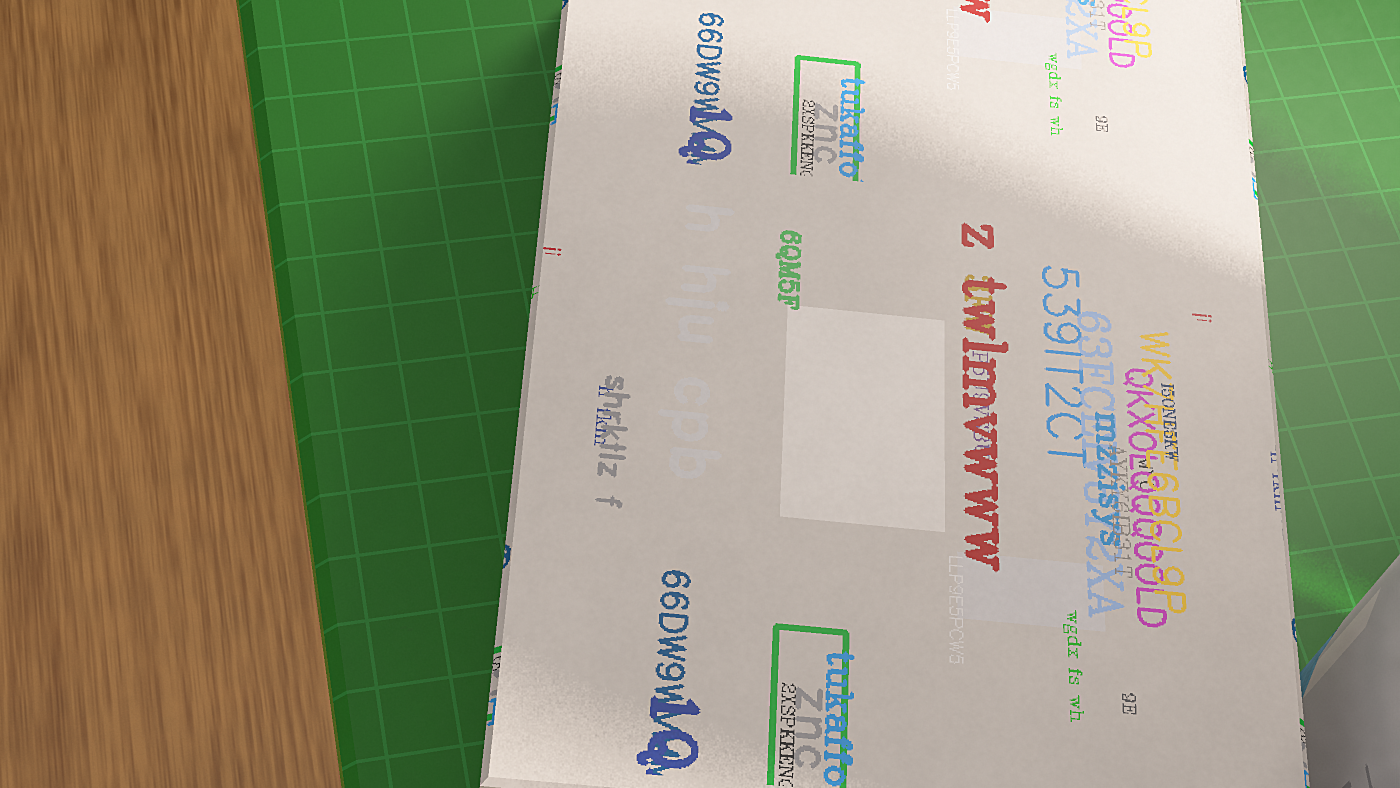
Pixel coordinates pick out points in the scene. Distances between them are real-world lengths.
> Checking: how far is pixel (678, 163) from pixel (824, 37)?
distance from pixel (678, 163) to pixel (824, 37) is roughly 2.9 cm
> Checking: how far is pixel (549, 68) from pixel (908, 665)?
distance from pixel (549, 68) to pixel (908, 665) is roughly 15.4 cm
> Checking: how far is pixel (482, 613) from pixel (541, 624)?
distance from pixel (482, 613) to pixel (541, 624) is roughly 7.5 cm
